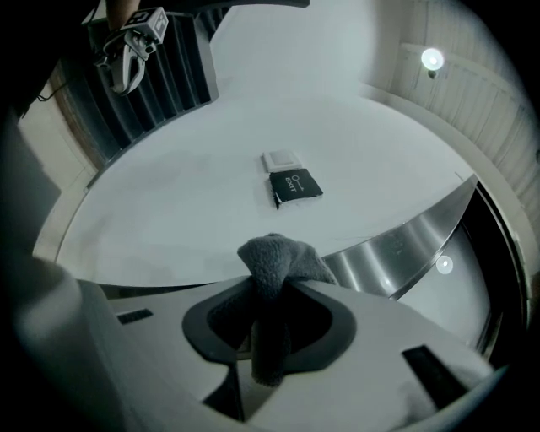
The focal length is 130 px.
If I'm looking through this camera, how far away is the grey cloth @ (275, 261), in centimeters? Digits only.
9.1
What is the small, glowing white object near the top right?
A light
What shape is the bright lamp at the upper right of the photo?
Round
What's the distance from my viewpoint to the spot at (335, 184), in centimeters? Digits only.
23.3
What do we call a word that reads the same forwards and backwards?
A word that reads the same in both directions is called a palindrome.
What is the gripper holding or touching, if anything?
The gripper is holding a grey cloth.
